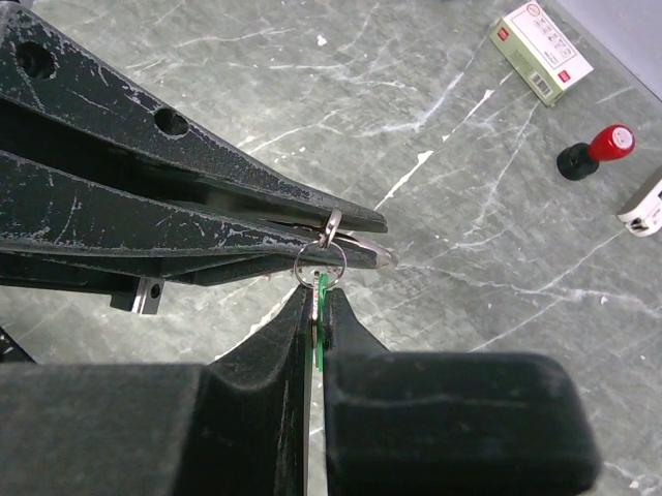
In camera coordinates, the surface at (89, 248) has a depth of 0.10 m.
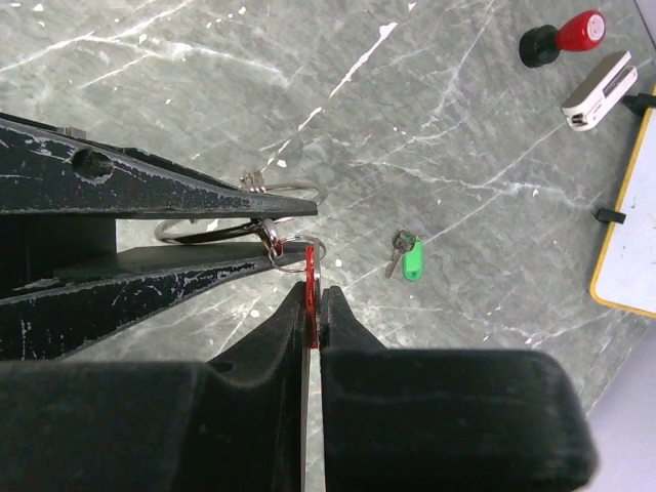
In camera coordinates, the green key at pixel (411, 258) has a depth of 0.43 m.
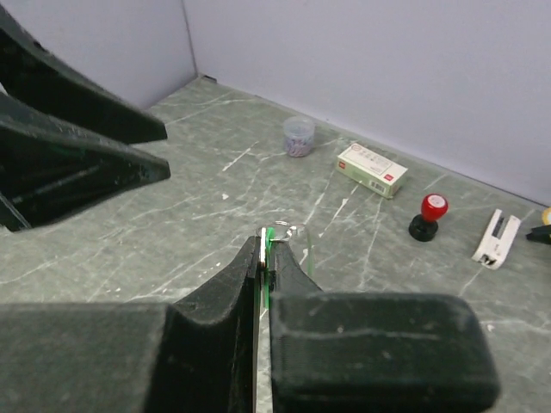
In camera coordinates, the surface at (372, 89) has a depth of 0.64 m.
